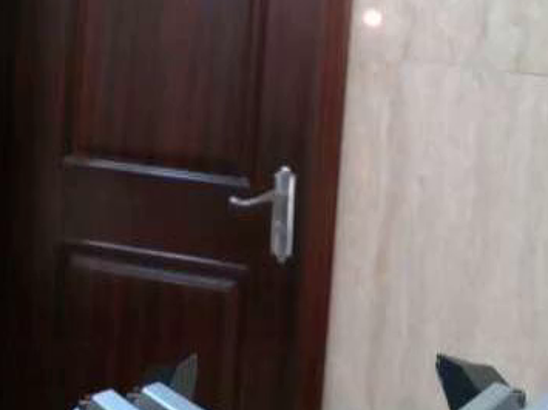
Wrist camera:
* **Euclidean the silver handle @ (x=275, y=207)–the spot at (x=6, y=284):** 64.9 centimeters.
* **the spot at (x=365, y=171) compared to the spot at (x=6, y=284), nearer:** The spot at (x=365, y=171).
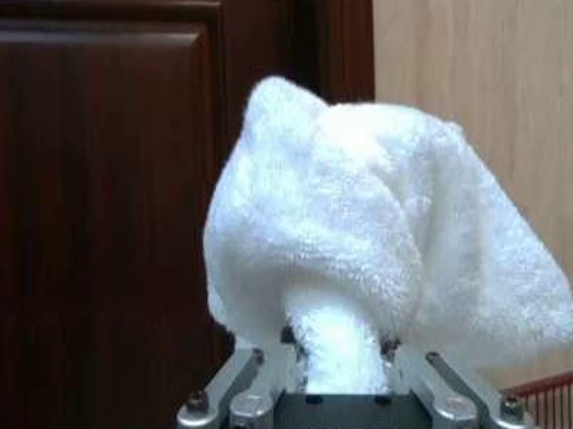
* **Euclidean the spot at (x=10, y=370)–the spot at (x=559, y=102):** 89.9 centimeters.
* **the spot at (x=10, y=370) compared to the spot at (x=439, y=366), nearer:** The spot at (x=439, y=366).
